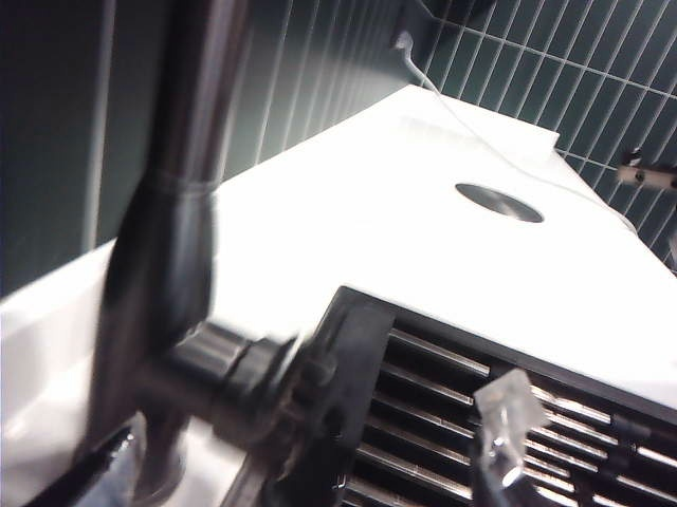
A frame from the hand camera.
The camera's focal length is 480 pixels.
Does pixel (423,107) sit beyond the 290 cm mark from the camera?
No.
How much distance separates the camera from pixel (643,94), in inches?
67.9 in.
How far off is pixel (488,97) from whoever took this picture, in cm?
183.3 cm.
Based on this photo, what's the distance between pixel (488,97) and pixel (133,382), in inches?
74.1 in.
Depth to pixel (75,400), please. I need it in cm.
24.3 cm.
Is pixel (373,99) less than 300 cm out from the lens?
Yes.
